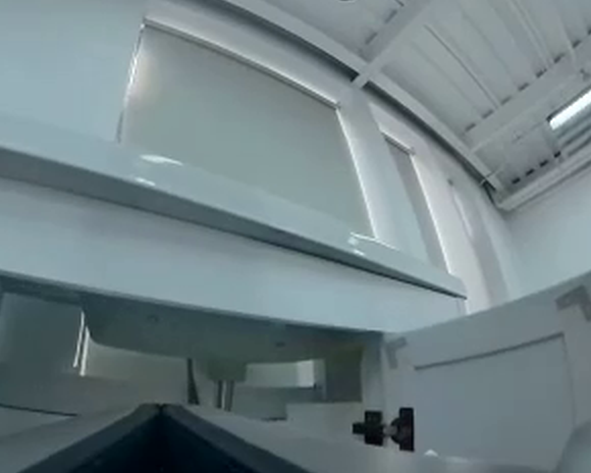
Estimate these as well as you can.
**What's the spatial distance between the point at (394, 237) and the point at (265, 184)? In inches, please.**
33.7 inches

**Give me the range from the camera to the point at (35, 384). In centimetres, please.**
40.7 centimetres

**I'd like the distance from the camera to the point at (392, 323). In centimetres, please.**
48.9 centimetres

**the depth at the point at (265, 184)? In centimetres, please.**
145.0 centimetres

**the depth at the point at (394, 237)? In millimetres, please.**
1874 millimetres

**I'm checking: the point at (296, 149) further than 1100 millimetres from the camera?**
yes

